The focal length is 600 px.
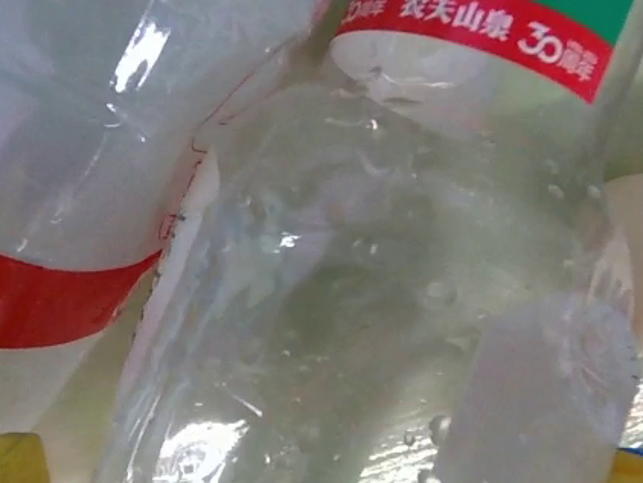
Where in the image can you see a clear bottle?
(367, 332)

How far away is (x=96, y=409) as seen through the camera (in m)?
0.12

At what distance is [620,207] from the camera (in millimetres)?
112

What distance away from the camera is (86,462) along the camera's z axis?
12.1 centimetres

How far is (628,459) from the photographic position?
0.275 ft

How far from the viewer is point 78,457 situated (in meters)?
0.12

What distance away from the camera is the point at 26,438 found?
8.4 cm

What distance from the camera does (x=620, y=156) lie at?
12.4 centimetres
